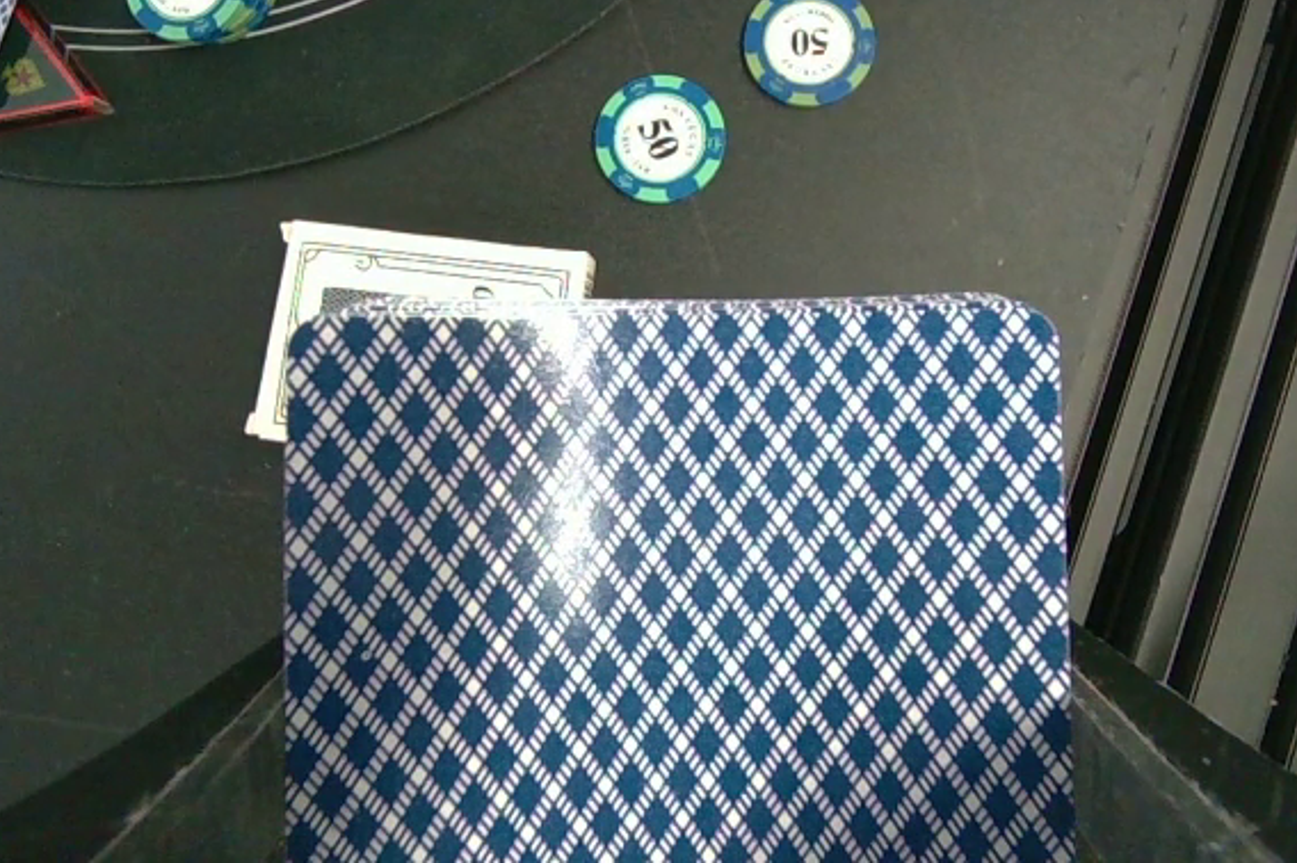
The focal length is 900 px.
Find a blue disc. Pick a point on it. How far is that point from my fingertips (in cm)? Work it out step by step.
Where the fingertips would meet: pixel (686, 630), depth ≈ 9.6 cm
Blue disc: pixel (807, 35), depth ≈ 27.5 cm
Forward = object depth − fingertip depth = 27.5 − 9.6 = 17.9 cm
Right of the fingertips ≈ 3.8 cm
Down from the fingertips ≈ -12.1 cm
Distance = √(forward² + right² + down²) = √(17.9² + 3.8² + (-12.1)²) = 21.9 cm
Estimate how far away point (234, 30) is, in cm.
28.0
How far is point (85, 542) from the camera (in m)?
0.275
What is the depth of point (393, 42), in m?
0.283
